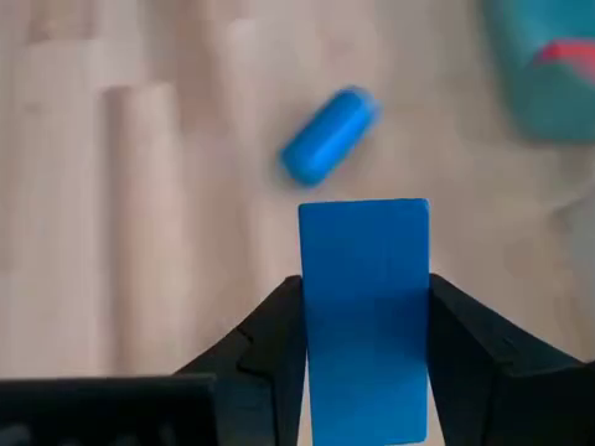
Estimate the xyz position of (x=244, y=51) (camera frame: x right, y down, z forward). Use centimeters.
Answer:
(-3.7, -12.1, 28.4)

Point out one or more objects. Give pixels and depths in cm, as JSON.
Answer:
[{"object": "blue block", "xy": [365, 315], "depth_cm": 9.0}]

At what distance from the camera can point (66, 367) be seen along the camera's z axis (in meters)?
0.217

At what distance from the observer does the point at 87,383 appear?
0.037 m

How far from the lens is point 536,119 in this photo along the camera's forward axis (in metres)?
0.259

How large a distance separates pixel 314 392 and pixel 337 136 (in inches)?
6.82

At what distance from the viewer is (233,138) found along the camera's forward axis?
0.863ft

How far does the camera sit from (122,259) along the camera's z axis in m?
0.235

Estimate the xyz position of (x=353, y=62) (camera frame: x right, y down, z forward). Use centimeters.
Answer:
(4.1, -11.6, 28.7)

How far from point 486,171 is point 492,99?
2.35 inches

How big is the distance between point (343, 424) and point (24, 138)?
0.854ft

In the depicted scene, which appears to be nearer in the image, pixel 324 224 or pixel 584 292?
pixel 324 224

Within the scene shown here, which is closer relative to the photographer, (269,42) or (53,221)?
(53,221)

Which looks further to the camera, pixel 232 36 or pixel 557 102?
pixel 232 36

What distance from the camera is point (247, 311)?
0.230 m

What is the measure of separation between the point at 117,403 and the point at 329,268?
0.059 m

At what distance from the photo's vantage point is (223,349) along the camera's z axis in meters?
0.067

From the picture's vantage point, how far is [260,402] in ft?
0.199
